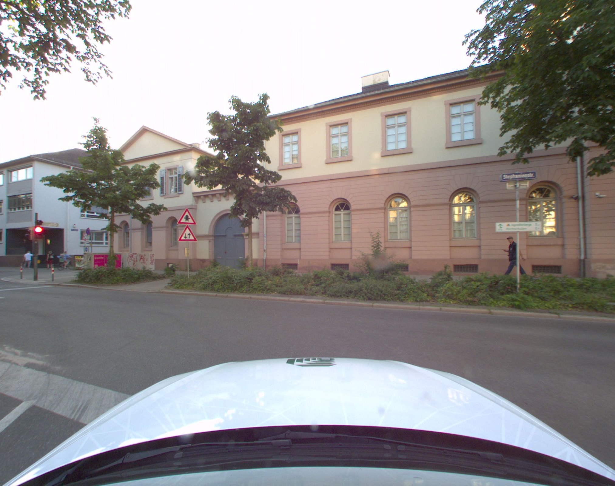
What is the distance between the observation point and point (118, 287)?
14.0m

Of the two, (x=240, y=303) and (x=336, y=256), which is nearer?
(x=240, y=303)

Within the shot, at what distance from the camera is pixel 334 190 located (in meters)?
16.5

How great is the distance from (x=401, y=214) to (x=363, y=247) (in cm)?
263

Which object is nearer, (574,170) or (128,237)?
(574,170)

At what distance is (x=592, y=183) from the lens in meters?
11.7

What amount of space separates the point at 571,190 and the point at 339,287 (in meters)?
10.9

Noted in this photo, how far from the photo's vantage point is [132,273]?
51.2 feet

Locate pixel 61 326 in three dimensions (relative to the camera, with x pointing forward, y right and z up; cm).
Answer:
(626, -528, -177)

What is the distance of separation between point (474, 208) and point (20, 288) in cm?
2206

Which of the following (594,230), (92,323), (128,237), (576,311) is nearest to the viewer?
(92,323)

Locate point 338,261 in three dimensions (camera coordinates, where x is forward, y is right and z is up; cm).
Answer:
(1622, 172, -101)

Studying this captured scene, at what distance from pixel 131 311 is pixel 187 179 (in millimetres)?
5176

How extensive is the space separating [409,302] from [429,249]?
6.73 m

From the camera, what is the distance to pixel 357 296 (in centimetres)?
936

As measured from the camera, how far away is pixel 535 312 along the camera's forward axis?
721 cm

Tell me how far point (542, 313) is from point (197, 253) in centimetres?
1934

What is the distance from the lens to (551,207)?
42.8 ft

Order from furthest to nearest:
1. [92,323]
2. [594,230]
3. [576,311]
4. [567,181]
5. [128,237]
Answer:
[128,237], [567,181], [594,230], [576,311], [92,323]

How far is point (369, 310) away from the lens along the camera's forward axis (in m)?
8.01

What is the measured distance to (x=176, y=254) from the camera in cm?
2151

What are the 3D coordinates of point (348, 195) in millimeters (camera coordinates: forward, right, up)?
(16149, 2240, 2579)

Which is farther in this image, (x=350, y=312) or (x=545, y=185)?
(x=545, y=185)
